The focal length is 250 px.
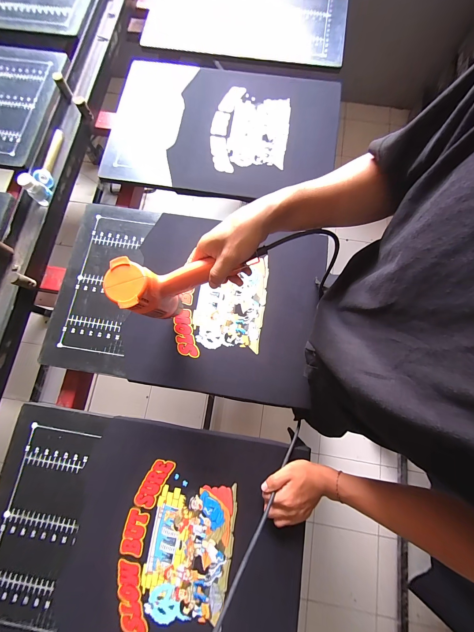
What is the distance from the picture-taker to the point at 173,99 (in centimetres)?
75.7

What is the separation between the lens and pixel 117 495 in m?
0.478

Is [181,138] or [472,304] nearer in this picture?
[472,304]

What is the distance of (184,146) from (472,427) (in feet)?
2.513

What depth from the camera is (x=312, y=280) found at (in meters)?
0.570

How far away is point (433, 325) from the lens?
0.716 feet

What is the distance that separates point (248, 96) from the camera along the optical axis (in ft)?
2.311

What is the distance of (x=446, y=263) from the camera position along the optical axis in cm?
20.3

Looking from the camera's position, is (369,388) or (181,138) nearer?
(369,388)

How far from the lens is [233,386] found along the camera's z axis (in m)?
0.522

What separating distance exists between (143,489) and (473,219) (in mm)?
615

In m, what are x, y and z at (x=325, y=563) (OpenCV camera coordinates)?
(0.449, 1.269, 1.285)

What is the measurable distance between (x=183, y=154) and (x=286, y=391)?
63.3 centimetres

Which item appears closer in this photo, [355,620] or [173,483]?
[173,483]

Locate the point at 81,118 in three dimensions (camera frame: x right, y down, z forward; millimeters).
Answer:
(-424, -536, 661)

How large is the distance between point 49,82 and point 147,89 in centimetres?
27.1

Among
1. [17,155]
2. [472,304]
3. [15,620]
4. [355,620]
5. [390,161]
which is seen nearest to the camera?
[472,304]

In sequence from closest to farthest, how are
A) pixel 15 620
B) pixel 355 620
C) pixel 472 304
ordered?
pixel 472 304, pixel 15 620, pixel 355 620

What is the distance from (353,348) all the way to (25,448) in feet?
2.087

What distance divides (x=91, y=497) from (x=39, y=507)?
102 millimetres

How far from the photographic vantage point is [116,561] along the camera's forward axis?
0.457 m

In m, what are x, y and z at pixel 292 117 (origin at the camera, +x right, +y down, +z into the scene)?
(0.153, -0.552, 0.694)

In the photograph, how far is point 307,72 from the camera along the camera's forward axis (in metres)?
0.735
